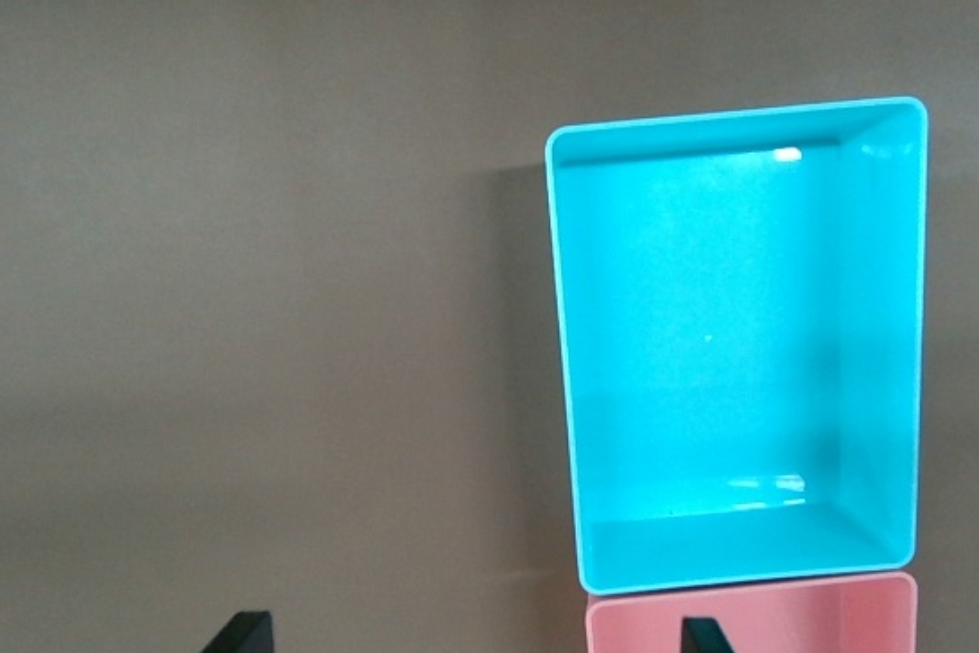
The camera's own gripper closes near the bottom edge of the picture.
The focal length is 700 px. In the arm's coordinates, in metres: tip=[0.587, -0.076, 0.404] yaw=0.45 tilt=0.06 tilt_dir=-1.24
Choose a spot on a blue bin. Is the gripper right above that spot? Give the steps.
Blue bin: pixel (737, 252)
Going straight down, the gripper lands at: (514, 364)
Error right in the picture ≈ 0.176 m
Error up in the picture ≈ 0.087 m
Picture right, in the arm's axes = (cos(yaw), sin(yaw)) = (cos(0.45), sin(0.45)) = (0.900, 0.435)
Picture up, in the arm's axes = (-sin(yaw), cos(yaw)) = (-0.435, 0.900)
Move = error right · picture right + error up · picture up = 0.176 · (0.900, 0.435) + 0.087 · (-0.435, 0.900) = (0.121, 0.155) m
Target = tip + move = (0.587, -0.076) + (0.121, 0.155) = (0.708, 0.079) m
Distance to move = √(0.121² + 0.155²) = 0.197 m
Lined up (within 0.02 m)? 0.197 ≥ 0.02, so no
